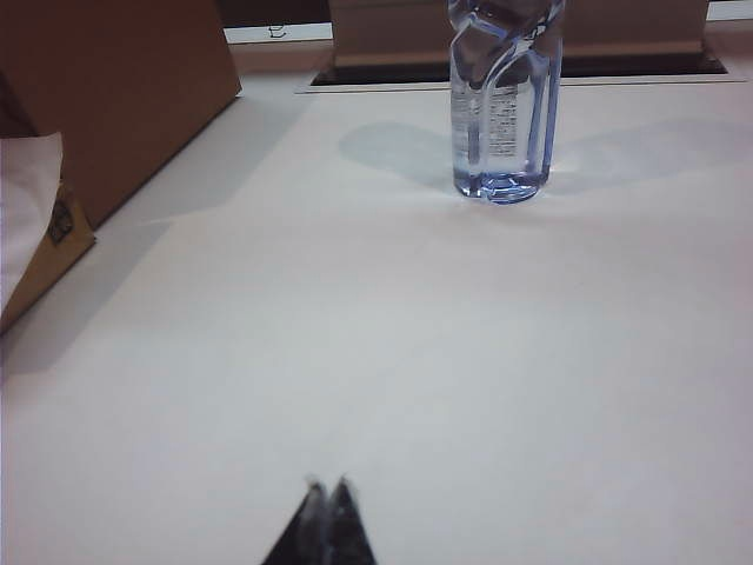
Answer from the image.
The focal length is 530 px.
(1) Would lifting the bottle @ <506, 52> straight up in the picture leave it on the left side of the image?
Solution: no
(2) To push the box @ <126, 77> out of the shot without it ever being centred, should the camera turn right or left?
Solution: right
